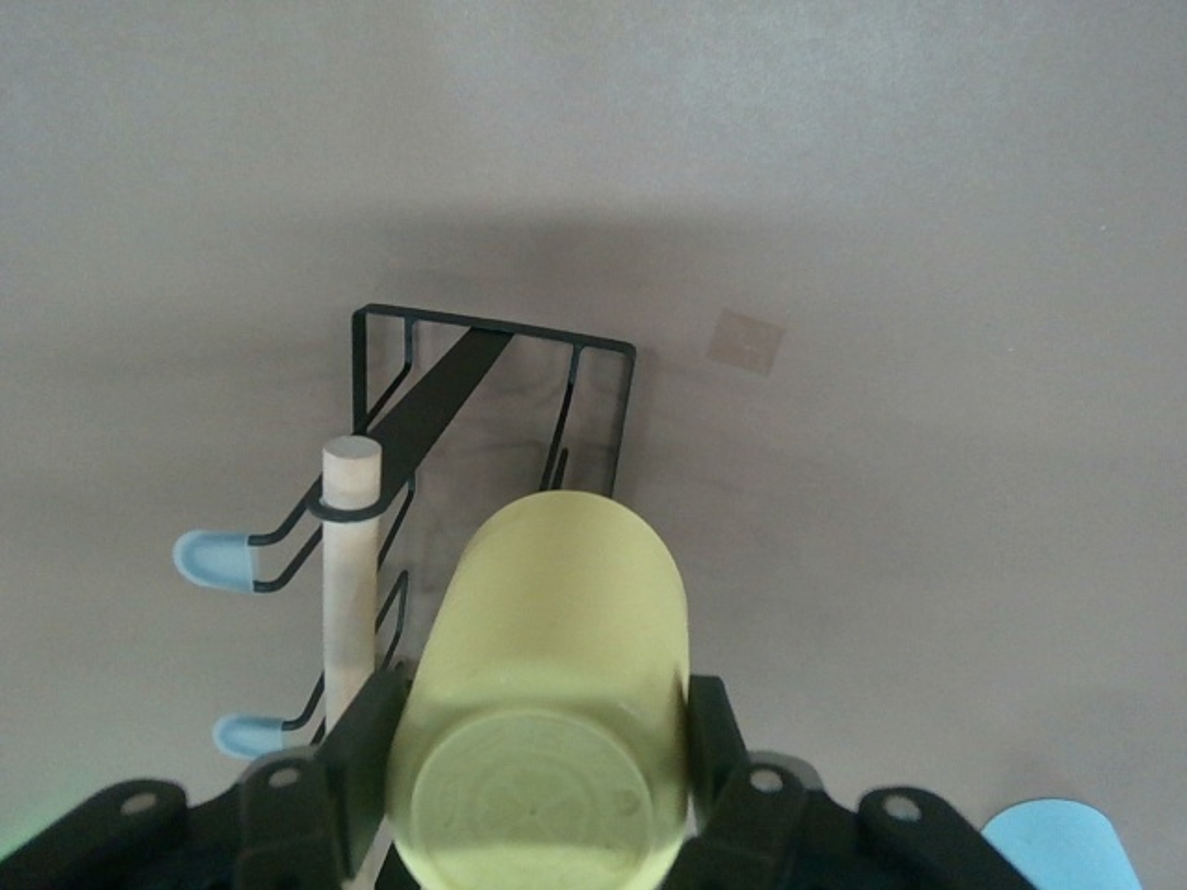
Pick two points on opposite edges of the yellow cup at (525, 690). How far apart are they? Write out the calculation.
Physical size ≈ 5.6 cm
Opposite edges: (410, 690), (685, 690)
Size in the image = 685 - 410 = 275 px
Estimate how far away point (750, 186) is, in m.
0.298
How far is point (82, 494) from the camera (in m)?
0.395
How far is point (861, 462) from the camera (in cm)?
34.2
